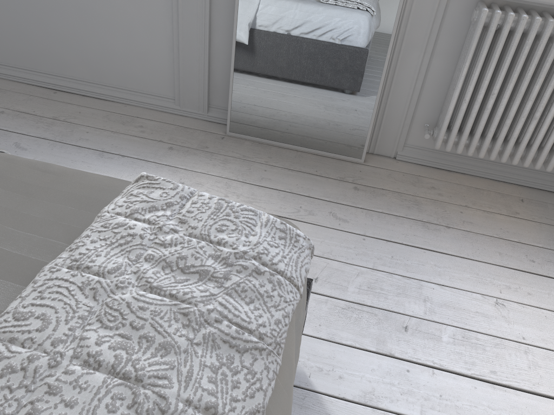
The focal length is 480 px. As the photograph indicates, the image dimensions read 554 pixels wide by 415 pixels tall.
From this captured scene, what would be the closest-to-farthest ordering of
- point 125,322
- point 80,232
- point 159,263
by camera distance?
1. point 125,322
2. point 159,263
3. point 80,232

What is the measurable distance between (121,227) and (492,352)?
1.17 meters

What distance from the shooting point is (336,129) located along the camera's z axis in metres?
2.18

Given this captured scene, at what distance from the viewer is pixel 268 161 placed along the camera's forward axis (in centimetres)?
216

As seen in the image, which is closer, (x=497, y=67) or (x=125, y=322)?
(x=125, y=322)

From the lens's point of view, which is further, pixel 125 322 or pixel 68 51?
pixel 68 51

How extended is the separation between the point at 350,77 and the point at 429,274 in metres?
0.90

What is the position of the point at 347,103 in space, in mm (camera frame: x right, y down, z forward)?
(308, -450, 2107)

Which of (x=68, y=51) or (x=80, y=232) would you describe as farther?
(x=68, y=51)

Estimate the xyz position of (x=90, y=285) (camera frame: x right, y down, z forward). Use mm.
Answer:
(-273, 116, 704)

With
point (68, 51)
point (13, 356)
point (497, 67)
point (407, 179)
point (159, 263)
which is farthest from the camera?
point (68, 51)

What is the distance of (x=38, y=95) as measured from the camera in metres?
2.44

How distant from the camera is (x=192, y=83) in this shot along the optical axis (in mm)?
2325

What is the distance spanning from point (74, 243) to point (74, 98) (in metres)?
1.92

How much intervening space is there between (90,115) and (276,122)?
2.99 ft

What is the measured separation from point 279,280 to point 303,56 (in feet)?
4.79

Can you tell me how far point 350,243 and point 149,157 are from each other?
95 cm

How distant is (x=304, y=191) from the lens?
2.00 m

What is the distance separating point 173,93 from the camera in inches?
94.6

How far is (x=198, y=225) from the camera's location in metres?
0.84

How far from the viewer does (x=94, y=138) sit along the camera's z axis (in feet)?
7.11

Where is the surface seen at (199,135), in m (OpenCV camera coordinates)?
(-0.37, -0.34, 2.28)

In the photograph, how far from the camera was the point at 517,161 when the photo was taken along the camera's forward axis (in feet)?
6.76
